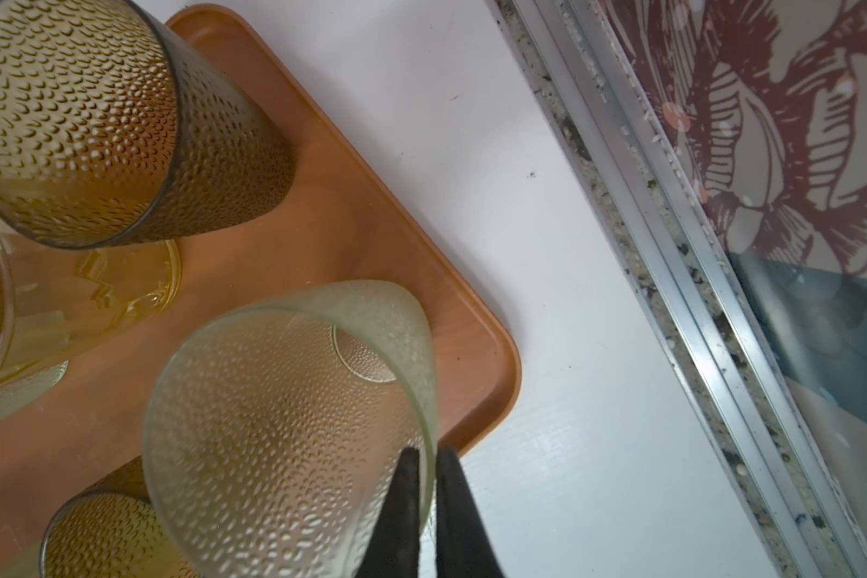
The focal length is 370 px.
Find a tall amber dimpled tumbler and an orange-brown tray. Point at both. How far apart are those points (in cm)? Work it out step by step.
Tall amber dimpled tumbler: pixel (118, 146), depth ≈ 15.4 cm
Orange-brown tray: pixel (341, 231), depth ≈ 20.4 cm
Offset across the image ≈ 8.9 cm
Depth offset = 20.4 − 15.4 = 5.0 cm
Total distance = √(offset across the image² + depth offset²) = √(8.9² + 5.0²) = 10.2 cm
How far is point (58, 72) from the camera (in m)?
0.13
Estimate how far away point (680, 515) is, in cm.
20.0
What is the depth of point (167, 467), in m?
0.10
